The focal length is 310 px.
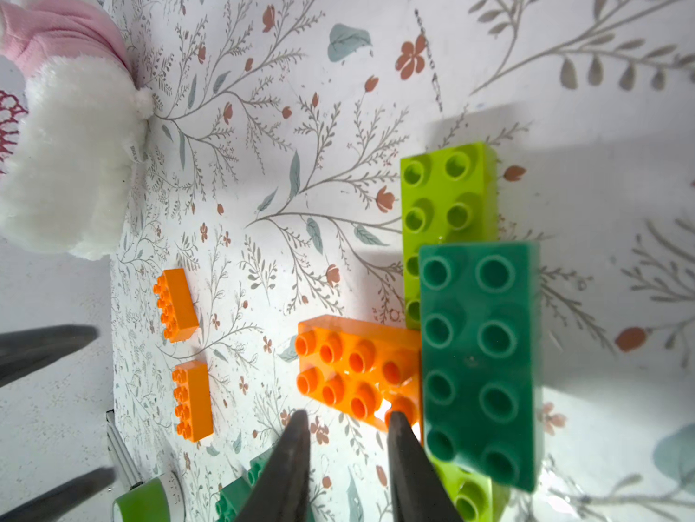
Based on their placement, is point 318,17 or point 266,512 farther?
point 318,17

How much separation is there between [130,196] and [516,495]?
53.9 centimetres

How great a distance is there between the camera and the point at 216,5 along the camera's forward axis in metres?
0.256

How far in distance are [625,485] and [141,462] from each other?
0.618 m

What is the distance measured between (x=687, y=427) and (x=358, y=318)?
0.125 metres

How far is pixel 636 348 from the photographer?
9.6cm

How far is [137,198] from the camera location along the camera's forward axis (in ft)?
1.428

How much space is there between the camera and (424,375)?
9.8 centimetres

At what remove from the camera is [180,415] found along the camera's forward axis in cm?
30.2

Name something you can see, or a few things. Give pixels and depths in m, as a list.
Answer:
- pink jumper (64, 31): 0.319 m

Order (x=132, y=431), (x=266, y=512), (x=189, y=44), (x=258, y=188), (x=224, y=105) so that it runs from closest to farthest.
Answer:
(x=266, y=512), (x=258, y=188), (x=224, y=105), (x=189, y=44), (x=132, y=431)

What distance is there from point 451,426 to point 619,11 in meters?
0.128

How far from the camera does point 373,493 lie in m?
0.174

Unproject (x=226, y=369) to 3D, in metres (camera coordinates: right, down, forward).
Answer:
(-0.108, 0.090, 0.282)

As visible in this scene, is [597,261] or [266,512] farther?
[597,261]

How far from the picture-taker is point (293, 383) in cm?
21.7

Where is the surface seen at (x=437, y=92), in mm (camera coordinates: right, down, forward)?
(39, -68, 133)

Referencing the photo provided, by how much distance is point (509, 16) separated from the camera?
4.44 inches
